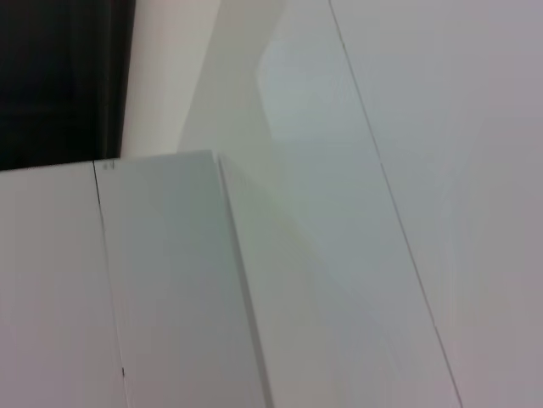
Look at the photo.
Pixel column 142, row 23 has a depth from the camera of 219.6 cm.
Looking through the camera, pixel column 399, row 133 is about 71.7 cm away.
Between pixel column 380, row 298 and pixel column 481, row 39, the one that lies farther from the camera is pixel column 380, row 298.
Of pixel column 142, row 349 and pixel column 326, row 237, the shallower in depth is pixel column 326, row 237.
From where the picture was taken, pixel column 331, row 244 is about 93.5 cm away.
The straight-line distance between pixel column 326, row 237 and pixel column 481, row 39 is 46.9 cm.
